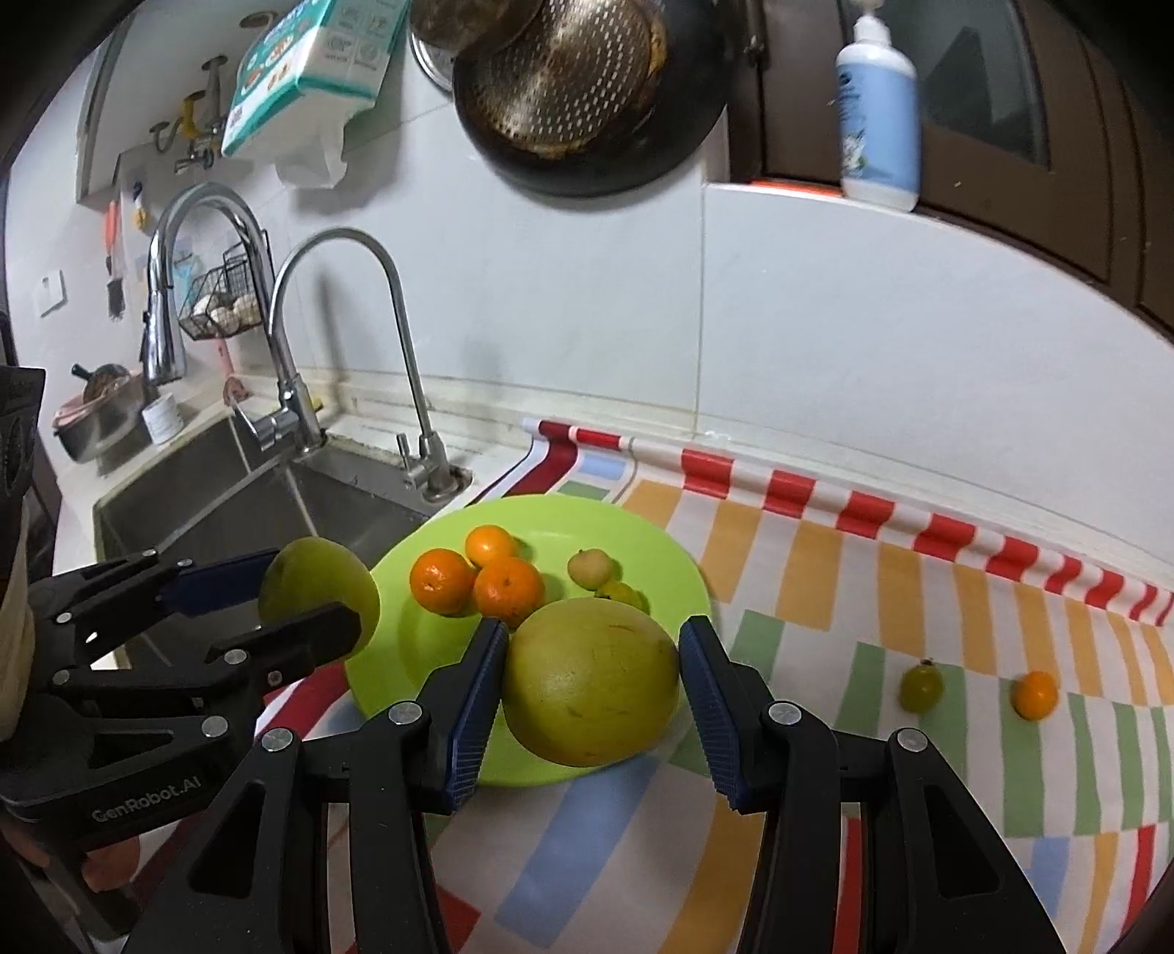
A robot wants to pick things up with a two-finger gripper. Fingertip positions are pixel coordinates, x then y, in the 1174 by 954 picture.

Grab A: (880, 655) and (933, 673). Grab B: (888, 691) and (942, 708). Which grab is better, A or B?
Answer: B

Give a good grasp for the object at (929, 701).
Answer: [[889, 667], [943, 720]]

